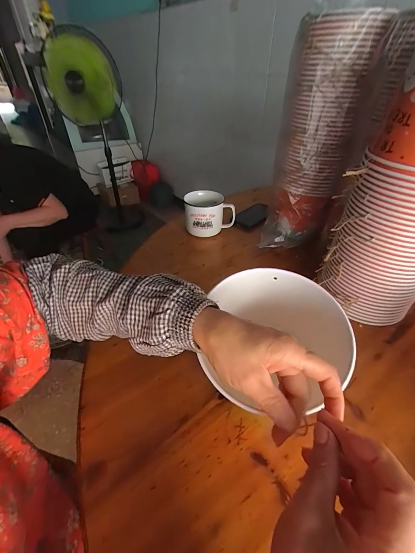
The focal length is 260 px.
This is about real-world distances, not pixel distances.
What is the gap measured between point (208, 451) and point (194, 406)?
57 mm

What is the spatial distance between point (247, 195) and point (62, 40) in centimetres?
144.8

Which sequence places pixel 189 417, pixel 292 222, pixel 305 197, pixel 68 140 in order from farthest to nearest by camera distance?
pixel 68 140 > pixel 292 222 > pixel 305 197 > pixel 189 417

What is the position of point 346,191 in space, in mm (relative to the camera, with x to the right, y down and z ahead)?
(232, -142, 421)

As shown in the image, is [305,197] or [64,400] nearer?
[305,197]

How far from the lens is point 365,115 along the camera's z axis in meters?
0.446

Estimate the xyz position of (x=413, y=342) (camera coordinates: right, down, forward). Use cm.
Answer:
(35.3, 11.4, 43.6)

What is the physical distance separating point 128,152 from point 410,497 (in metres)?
2.794

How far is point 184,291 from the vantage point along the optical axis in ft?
0.799

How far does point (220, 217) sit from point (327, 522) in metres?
0.598

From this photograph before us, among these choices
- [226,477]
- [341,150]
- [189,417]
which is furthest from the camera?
[341,150]

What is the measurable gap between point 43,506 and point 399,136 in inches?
24.30

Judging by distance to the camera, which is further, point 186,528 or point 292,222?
point 292,222

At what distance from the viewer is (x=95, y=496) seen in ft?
0.920

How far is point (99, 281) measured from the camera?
28.6 cm

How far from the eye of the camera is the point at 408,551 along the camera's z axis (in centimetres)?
13.1

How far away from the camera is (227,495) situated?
0.932 feet

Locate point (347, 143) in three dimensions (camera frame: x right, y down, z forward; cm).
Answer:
(27.4, -26.1, 49.2)

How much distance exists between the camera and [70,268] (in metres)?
0.296

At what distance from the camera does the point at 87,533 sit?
259 millimetres

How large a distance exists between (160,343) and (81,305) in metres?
0.109

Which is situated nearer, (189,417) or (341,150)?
(189,417)

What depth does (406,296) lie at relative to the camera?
1.435 feet
